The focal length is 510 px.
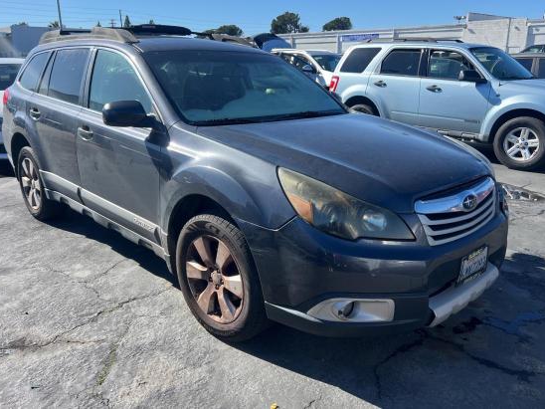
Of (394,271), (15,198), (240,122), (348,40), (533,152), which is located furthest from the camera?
(348,40)

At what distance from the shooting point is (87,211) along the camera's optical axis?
4.27 metres

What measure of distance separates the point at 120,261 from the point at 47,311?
0.90 metres

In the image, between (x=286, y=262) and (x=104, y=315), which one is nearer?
(x=286, y=262)

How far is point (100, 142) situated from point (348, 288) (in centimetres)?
229

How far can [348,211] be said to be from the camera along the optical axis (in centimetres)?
250

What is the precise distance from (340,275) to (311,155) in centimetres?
71

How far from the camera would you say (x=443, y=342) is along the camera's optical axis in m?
3.10

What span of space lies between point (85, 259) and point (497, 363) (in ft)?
10.8

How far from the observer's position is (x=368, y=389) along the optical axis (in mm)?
2696

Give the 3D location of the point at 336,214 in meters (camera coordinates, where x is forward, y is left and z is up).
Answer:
(2.50, -0.31, -0.05)

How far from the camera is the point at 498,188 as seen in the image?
332 centimetres

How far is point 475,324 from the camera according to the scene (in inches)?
130

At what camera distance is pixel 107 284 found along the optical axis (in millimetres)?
3944

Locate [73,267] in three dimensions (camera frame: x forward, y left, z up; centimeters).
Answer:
(427, 166, -52)

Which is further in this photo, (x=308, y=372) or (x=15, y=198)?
(x=15, y=198)

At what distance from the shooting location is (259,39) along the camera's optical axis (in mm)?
15348

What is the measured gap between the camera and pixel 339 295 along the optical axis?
8.19 feet

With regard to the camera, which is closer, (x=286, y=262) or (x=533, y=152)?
(x=286, y=262)

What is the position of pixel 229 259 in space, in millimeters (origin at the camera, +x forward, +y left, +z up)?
(2911, 246, -311)

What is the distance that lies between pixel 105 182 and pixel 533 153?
6.28 meters

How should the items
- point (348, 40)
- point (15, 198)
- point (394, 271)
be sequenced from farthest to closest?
1. point (348, 40)
2. point (15, 198)
3. point (394, 271)

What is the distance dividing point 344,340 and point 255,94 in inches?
73.8
